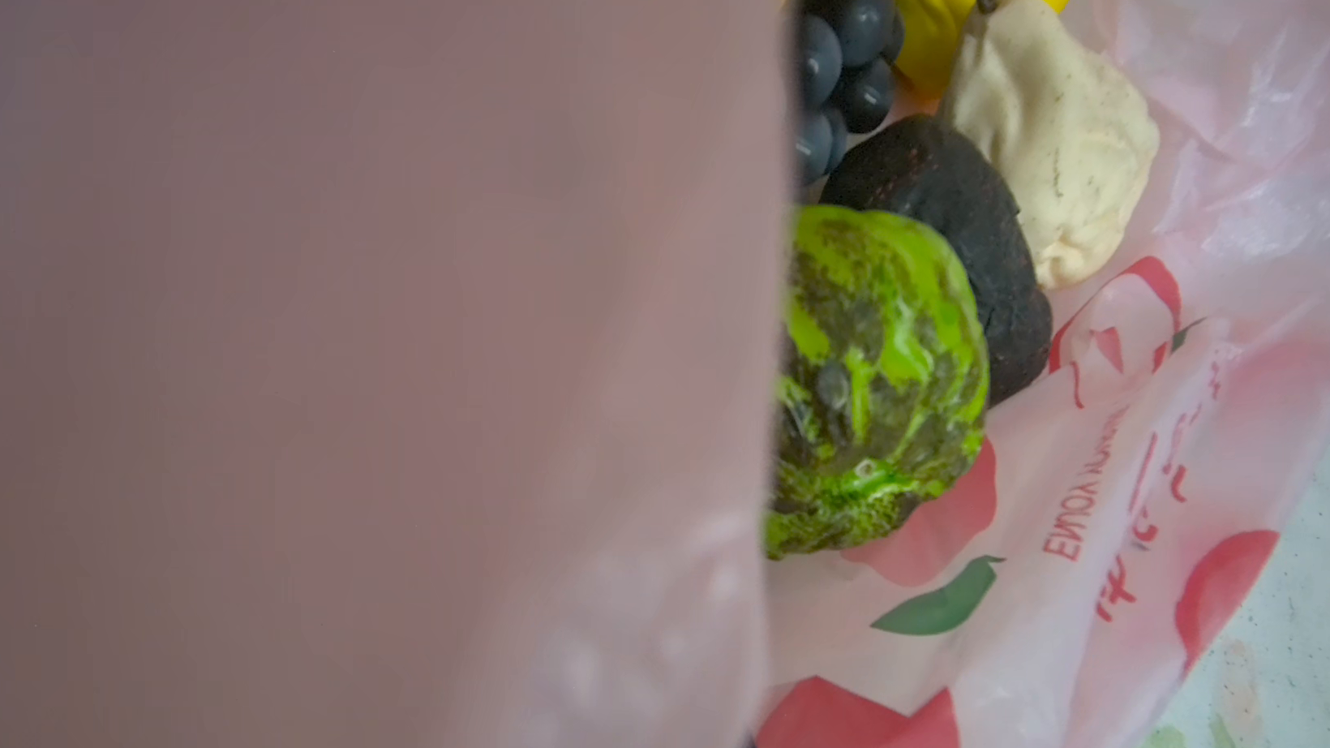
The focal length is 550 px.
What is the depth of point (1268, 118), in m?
0.18
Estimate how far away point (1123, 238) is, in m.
0.17
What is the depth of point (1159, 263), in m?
0.17
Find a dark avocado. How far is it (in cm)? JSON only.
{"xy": [917, 170], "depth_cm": 13.2}
